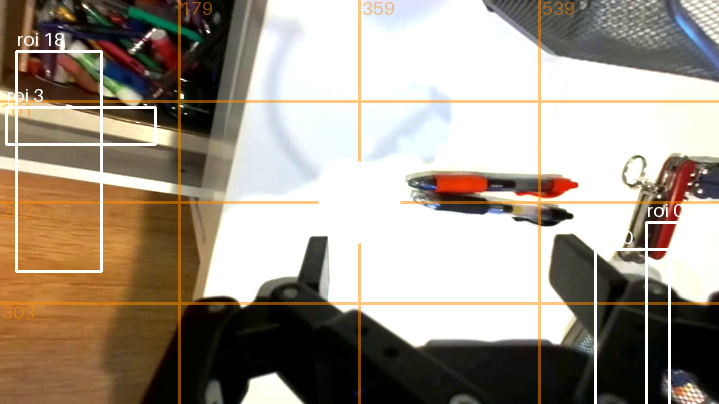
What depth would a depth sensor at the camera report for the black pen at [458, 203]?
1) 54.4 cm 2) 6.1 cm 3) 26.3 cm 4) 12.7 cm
3) 26.3 cm
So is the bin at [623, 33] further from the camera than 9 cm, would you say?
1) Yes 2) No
1) Yes
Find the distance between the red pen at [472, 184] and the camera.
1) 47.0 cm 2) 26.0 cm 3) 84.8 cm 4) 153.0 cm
2) 26.0 cm
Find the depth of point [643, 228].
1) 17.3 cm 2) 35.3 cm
2) 35.3 cm
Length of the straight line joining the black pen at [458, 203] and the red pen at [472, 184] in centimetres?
1.5 cm.
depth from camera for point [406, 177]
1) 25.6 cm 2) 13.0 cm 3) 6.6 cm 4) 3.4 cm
1) 25.6 cm
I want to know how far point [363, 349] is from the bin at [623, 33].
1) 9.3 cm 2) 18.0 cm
2) 18.0 cm
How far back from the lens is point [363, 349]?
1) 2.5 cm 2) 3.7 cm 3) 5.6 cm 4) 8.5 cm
4) 8.5 cm
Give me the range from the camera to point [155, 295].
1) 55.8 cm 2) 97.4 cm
2) 97.4 cm
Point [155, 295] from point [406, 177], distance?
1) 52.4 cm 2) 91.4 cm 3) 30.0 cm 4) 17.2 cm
2) 91.4 cm
